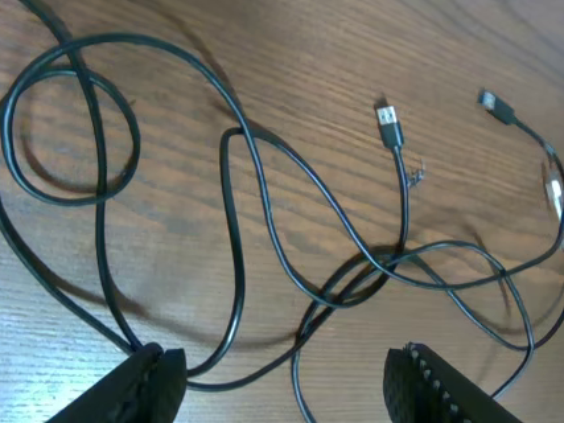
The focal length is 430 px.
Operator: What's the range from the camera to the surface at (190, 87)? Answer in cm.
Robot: about 26 centimeters
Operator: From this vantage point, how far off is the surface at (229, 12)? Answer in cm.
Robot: about 27 centimeters
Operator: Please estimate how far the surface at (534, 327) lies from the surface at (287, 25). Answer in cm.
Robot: about 36 centimeters
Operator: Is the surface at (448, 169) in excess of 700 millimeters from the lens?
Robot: no
